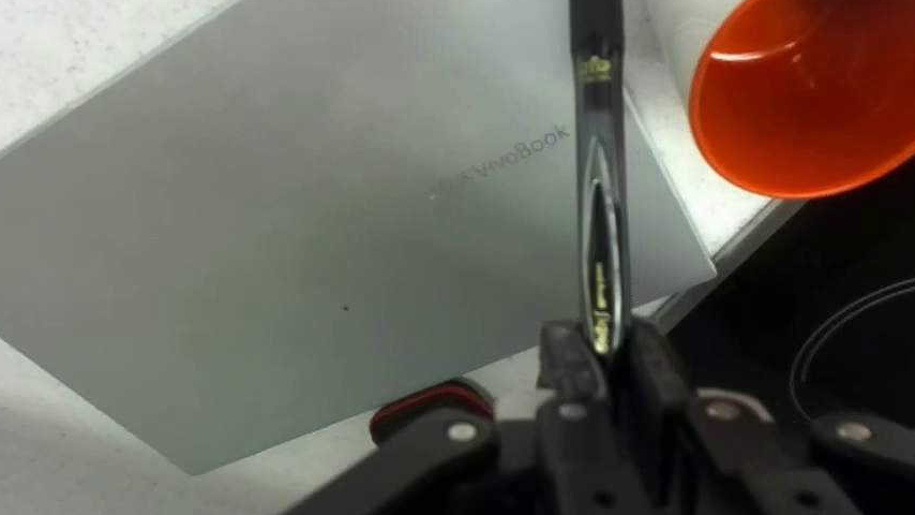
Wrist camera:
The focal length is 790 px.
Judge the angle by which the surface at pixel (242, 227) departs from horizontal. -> 1°
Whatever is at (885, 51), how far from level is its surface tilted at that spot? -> 86°
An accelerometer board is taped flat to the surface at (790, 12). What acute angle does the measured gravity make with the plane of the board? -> 78°
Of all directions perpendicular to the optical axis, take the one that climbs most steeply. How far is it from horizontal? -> 40°
